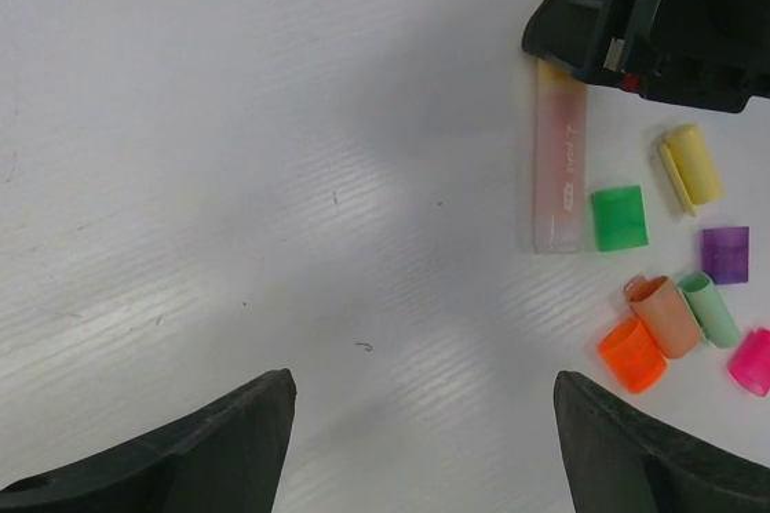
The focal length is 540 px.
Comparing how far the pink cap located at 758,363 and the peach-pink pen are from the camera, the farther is the pink cap.
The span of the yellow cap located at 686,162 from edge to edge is 2.1 centimeters.
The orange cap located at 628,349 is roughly 2.6 centimeters across.
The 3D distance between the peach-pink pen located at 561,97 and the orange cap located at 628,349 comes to 12.6 centimeters.
